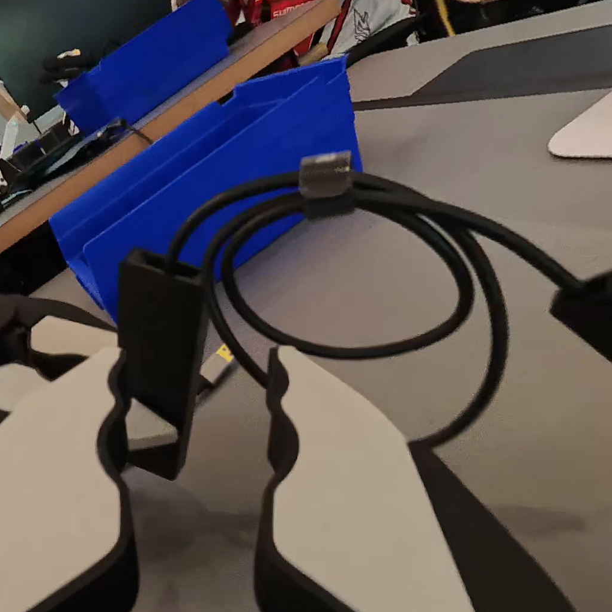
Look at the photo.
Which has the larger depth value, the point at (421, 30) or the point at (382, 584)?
point at (421, 30)

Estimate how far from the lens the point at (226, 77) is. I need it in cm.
82.5

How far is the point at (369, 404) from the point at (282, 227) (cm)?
39.4

